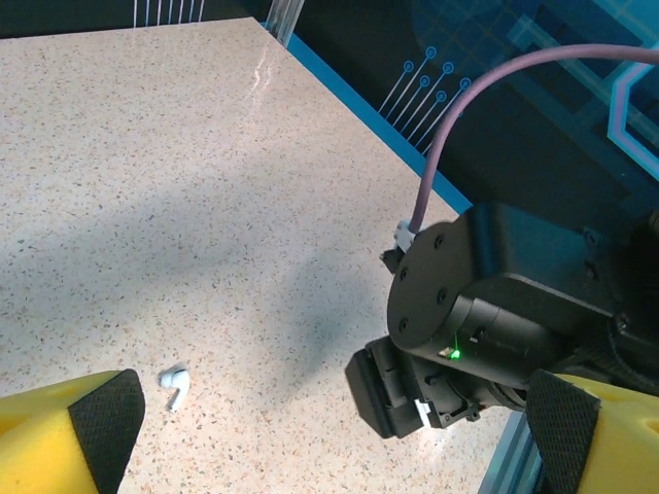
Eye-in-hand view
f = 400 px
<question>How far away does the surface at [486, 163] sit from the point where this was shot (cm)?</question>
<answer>~63.8cm</answer>
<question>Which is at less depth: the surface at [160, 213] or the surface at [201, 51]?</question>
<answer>the surface at [160, 213]</answer>
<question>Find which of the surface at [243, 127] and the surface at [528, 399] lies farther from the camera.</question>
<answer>the surface at [243, 127]</answer>
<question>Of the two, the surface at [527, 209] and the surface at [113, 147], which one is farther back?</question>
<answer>the surface at [527, 209]</answer>
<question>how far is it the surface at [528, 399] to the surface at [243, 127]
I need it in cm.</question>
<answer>~51.0cm</answer>
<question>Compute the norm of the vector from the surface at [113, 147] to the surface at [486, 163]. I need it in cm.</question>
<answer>~52.7cm</answer>
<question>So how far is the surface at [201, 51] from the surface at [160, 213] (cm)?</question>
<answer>~31.0cm</answer>
